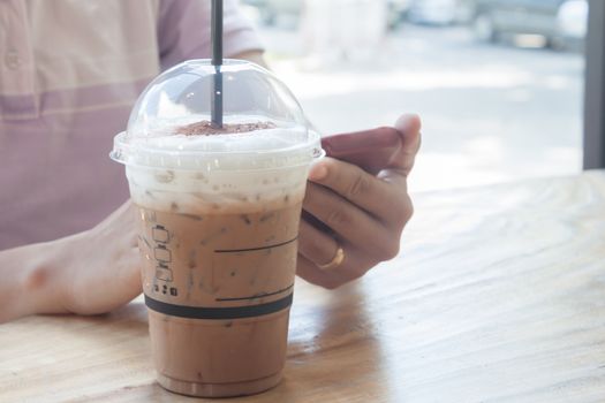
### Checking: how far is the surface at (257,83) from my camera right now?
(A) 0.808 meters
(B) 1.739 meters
(A) 0.808 meters

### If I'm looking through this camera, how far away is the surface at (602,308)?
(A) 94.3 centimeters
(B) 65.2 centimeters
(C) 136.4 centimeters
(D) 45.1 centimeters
(A) 94.3 centimeters

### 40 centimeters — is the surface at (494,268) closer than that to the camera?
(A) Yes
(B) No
(B) No

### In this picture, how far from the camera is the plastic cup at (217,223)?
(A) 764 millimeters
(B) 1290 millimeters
(A) 764 millimeters

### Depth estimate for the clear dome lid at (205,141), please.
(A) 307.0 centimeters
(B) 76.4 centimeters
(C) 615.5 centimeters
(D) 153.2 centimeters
(B) 76.4 centimeters

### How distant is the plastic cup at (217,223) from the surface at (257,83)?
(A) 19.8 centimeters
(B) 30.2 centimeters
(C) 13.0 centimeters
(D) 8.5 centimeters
(D) 8.5 centimeters

